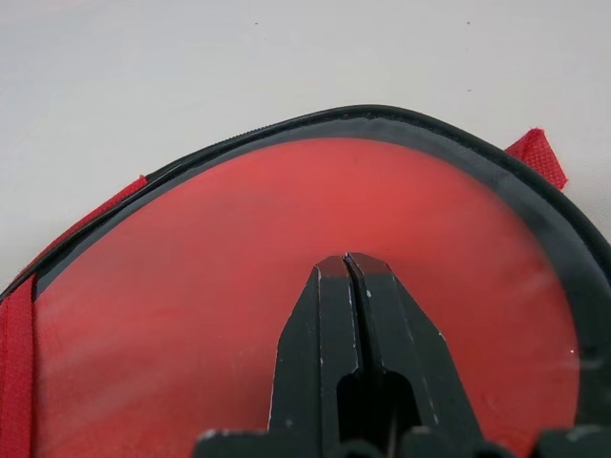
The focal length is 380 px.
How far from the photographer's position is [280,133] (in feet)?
0.507

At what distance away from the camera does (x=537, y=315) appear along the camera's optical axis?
9.3cm

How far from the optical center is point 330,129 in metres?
0.148

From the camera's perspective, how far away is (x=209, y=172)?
14.8 cm

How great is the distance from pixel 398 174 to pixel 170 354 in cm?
9.2

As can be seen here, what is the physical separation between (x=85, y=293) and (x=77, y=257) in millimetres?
17

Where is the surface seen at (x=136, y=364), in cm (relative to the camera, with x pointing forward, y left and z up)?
(11.3, 4.9, -4.1)

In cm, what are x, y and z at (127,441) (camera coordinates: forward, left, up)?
(9.9, 4.6, -5.7)

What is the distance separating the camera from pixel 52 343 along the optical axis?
0.122 metres

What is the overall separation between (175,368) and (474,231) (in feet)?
0.310

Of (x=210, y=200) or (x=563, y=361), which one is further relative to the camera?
(x=210, y=200)

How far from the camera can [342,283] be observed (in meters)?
0.077

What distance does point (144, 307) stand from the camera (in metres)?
0.123

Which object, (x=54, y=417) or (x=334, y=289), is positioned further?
(x=54, y=417)

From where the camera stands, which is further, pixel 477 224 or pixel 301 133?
pixel 301 133

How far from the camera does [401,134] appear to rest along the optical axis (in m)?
0.138

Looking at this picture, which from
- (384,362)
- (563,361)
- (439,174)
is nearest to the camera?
(384,362)

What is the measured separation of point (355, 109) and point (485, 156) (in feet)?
0.182

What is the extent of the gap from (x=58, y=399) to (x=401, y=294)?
0.106 meters

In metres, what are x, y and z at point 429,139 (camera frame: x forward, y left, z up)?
(0.133, -0.045, 0.032)

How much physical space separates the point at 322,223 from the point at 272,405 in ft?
0.241

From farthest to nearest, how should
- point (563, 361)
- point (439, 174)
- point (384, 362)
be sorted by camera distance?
point (439, 174), point (563, 361), point (384, 362)

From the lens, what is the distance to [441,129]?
0.135m
